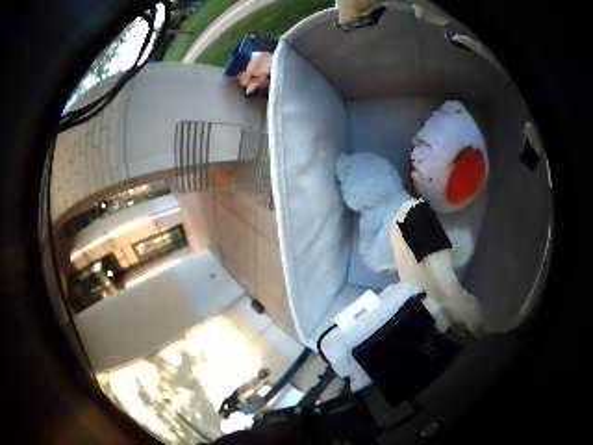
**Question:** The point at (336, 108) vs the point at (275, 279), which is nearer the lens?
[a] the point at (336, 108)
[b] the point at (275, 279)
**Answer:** a

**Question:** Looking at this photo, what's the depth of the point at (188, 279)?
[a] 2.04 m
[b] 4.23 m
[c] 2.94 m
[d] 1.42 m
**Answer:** c

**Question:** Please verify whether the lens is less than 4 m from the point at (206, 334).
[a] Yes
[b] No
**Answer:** a

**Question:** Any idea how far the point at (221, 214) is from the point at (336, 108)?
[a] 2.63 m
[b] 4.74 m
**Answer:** a

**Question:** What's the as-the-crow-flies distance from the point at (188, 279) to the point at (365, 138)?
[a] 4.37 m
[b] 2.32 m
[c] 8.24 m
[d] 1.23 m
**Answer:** a

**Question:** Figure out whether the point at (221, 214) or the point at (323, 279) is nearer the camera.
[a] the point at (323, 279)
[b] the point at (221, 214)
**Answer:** a

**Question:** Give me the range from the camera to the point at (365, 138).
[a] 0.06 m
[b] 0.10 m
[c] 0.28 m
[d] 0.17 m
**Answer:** d

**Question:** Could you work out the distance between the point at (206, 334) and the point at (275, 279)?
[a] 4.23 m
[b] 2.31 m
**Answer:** b

